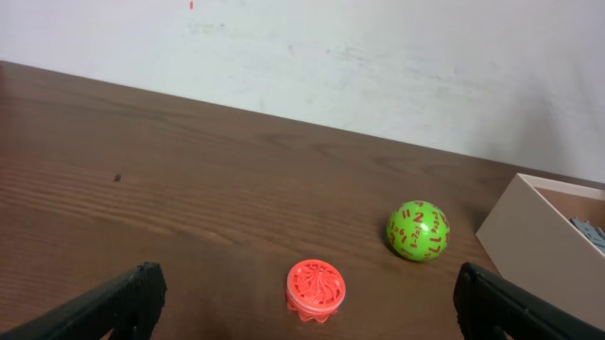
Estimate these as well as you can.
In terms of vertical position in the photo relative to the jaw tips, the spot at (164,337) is further down.
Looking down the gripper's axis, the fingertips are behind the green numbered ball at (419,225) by 19cm.
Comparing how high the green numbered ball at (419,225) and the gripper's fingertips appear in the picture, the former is higher.
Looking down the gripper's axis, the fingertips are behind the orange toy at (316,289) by 12cm.
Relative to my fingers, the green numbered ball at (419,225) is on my right.
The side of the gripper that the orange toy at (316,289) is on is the right.
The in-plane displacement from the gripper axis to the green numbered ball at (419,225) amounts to 12cm to the right and 12cm down.
